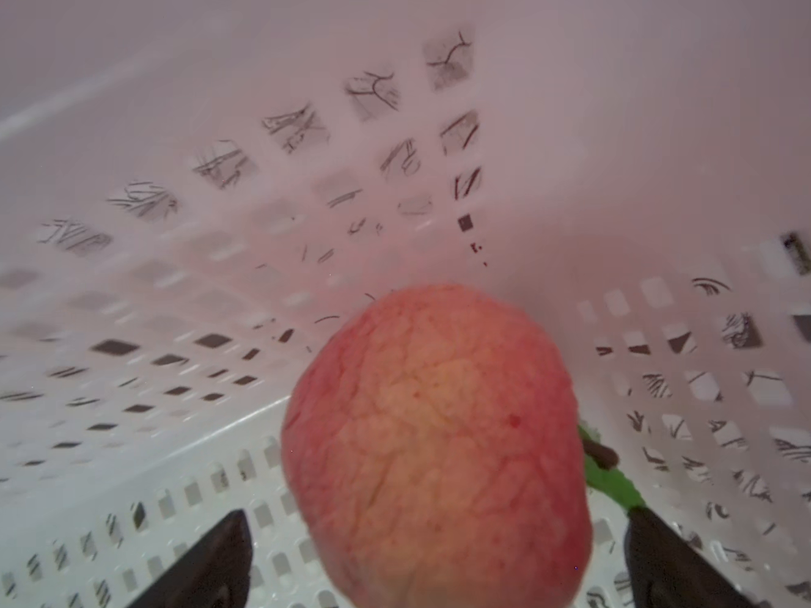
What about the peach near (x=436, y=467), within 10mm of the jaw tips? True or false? False.
